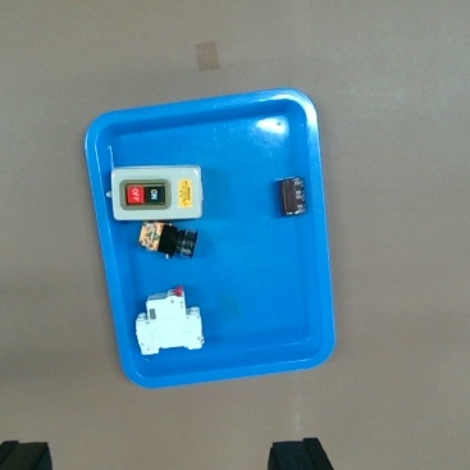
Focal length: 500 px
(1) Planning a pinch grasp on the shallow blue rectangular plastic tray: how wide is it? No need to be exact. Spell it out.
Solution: twenty-six centimetres
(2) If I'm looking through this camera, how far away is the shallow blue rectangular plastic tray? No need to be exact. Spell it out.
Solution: sixty-two centimetres
